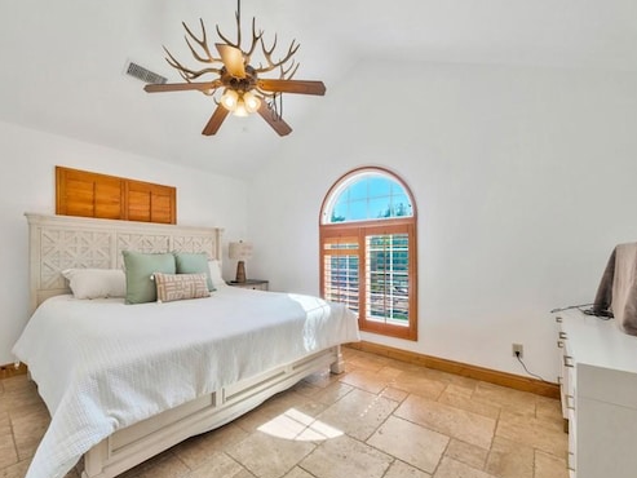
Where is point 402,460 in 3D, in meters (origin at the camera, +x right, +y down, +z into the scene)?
(0.48, 1.27, 1.66)

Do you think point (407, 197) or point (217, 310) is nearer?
point (217, 310)

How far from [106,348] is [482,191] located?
311 centimetres

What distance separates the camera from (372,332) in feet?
11.5

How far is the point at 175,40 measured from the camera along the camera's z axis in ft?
8.64

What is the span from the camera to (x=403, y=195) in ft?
11.2

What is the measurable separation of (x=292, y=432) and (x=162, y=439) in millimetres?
794

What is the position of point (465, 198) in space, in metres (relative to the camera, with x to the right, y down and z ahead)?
(1.40, -0.38, 2.94)

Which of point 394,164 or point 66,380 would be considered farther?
point 394,164

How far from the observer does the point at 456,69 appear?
9.75 ft

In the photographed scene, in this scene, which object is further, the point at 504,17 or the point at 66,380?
the point at 504,17

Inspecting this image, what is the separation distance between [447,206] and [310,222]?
177 centimetres

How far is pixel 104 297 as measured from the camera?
2717 millimetres

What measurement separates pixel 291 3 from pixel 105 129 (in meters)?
2.30

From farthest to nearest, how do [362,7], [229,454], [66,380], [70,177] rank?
[70,177] > [362,7] > [229,454] > [66,380]

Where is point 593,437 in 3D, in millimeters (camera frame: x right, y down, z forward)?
(991, 721, 1087)

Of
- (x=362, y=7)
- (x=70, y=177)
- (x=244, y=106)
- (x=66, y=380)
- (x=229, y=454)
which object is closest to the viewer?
(x=66, y=380)

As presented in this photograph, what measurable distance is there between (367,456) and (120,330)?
160 cm

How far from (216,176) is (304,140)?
146cm

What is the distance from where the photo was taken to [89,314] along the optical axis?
77.4 inches

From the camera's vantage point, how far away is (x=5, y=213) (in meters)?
2.69

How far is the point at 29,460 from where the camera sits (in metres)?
1.56

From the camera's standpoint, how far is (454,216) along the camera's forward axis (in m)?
3.00
